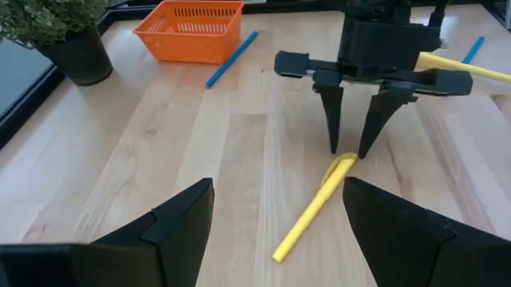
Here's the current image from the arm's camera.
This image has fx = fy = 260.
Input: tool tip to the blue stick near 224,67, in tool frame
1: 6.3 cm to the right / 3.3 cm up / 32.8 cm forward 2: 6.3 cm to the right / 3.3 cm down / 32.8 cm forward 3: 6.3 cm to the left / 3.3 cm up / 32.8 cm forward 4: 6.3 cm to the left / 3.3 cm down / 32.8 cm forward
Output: 3
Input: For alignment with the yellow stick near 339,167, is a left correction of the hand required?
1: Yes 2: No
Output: 2
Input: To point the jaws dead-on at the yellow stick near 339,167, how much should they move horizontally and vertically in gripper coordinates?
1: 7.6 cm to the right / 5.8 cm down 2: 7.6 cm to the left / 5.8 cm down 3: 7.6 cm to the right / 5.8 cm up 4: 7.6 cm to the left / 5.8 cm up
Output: 1
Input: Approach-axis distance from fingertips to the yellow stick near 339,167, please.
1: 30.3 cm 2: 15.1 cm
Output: 2
